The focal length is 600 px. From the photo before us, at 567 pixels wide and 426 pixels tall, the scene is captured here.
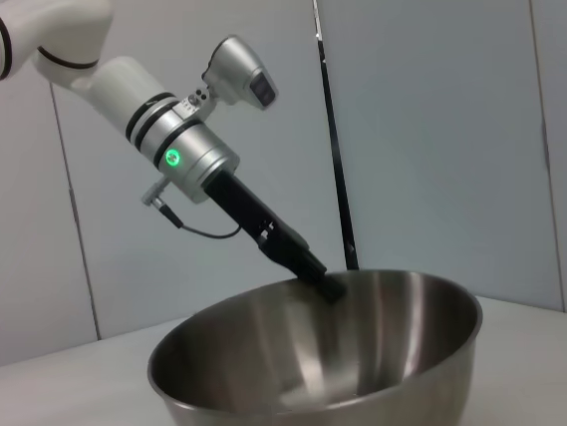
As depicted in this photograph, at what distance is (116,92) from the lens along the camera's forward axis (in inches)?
19.35

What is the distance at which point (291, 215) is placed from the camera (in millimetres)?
939

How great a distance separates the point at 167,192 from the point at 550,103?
50.2cm

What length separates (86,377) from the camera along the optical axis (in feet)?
2.203

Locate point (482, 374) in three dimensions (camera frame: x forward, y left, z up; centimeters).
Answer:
(51.5, -17.1, -13.9)

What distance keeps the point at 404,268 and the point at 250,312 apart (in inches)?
16.74

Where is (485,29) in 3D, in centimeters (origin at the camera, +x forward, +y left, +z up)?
(66.4, -22.2, 20.1)

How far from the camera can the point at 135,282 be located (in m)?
0.839

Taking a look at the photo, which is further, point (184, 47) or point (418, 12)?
point (184, 47)

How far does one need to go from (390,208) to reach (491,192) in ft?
0.672

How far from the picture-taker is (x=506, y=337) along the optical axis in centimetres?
59.6

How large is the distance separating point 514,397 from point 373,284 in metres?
0.137

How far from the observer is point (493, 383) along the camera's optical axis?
49.4 centimetres

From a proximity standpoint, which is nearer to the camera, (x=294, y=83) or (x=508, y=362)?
(x=508, y=362)

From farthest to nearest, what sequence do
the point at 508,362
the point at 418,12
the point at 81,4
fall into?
1. the point at 418,12
2. the point at 508,362
3. the point at 81,4

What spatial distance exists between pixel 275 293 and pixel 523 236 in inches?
12.48

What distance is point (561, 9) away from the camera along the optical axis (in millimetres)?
577

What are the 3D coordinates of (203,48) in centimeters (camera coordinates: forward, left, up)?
(86.9, 11.3, 23.4)

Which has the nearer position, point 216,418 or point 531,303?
point 216,418

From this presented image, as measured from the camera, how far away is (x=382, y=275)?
49.9 centimetres

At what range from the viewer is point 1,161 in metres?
0.764

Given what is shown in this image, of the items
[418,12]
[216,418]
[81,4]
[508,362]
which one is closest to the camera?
[216,418]

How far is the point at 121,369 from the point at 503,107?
51.3 cm
